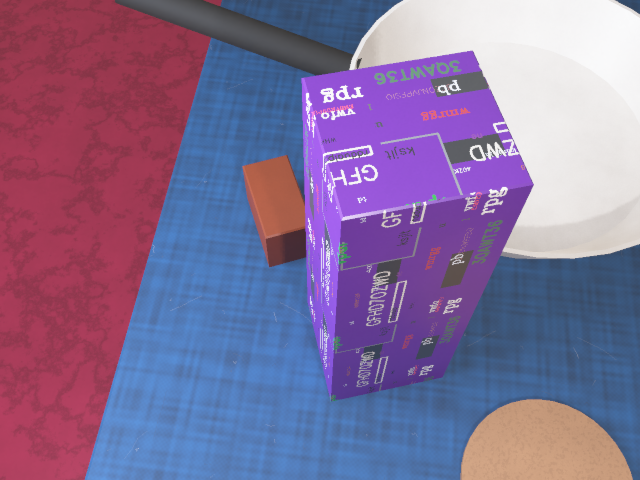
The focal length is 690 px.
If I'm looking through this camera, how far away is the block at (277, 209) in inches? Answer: Roughly 16.5 inches.
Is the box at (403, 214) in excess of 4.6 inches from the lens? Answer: yes
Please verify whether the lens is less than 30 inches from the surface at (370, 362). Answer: yes
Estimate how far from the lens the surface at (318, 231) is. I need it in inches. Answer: Somewhere near 11.7 inches.
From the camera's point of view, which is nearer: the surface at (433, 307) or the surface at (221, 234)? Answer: The surface at (433, 307), it seems.
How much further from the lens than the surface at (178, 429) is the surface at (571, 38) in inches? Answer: 5.2 inches, approximately.
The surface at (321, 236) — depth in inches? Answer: 11.4 inches or so.
